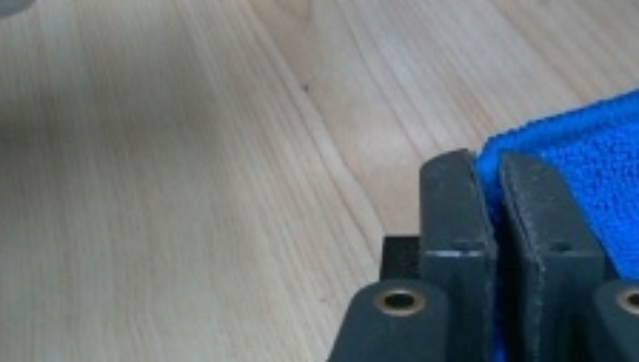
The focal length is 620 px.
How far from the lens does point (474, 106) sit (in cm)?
17.0

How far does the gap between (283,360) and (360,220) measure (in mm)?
38

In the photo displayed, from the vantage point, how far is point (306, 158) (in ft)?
0.561

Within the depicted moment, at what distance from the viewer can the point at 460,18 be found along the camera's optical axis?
189 millimetres

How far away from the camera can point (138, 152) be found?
0.182 metres

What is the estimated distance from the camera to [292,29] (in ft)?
0.648

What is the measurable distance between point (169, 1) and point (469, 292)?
0.170 metres

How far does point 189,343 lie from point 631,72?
13.9 centimetres

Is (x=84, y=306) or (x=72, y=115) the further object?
(x=72, y=115)

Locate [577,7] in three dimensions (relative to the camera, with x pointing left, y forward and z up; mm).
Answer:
(-81, 183, 55)

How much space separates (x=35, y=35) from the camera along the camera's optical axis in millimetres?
214

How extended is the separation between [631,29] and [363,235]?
0.343 feet

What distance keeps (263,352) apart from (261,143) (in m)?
0.058

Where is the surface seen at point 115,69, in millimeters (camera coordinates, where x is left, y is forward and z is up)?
(60, 200, 34)

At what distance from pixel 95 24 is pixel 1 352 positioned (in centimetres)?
10.5

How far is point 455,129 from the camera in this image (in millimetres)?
167

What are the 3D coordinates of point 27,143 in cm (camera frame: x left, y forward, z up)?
(8.0, 19.0, 1.1)

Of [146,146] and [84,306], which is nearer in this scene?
[84,306]

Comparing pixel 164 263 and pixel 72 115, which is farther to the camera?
pixel 72 115

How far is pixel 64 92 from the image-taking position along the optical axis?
0.652ft

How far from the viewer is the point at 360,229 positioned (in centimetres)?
15.7
